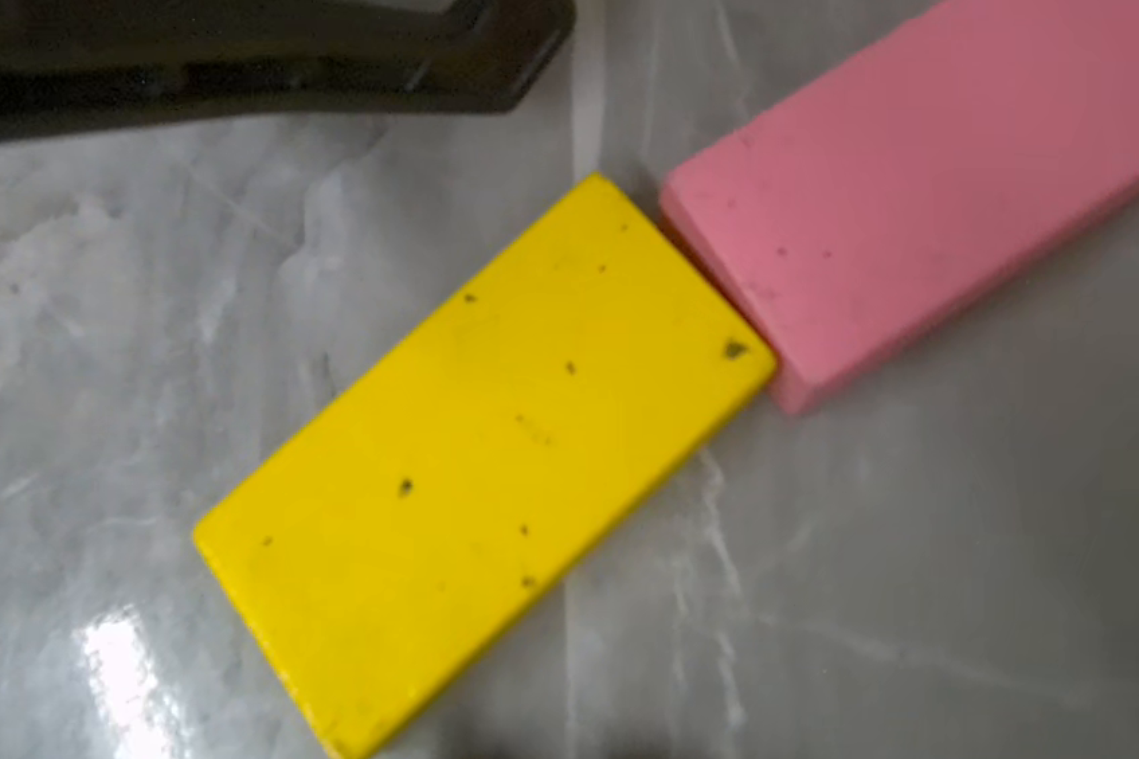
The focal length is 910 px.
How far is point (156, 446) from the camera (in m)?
0.119
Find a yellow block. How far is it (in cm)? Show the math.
Location: (548, 395)
Opposite edges: (267, 655), (688, 264)
Apparent size = sqrt((688 - 267)^2 + (655 - 264)^2) = 575 px
True size: about 6.0 cm
Distance = focal length * true size / apparent size = 910 * 6.0 / 575 = 9.5 cm
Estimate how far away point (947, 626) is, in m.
0.101
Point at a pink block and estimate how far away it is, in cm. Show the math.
Location: (871, 204)
Opposite edges: (887, 36), (1029, 259)
Apparent size = sqrt((1029 - 887)^2 + (259 - 36)^2) = 264 px
True size: about 2.9 cm
Distance = focal length * true size / apparent size = 910 * 2.9 / 264 = 10.0 cm
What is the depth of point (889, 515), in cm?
10.5
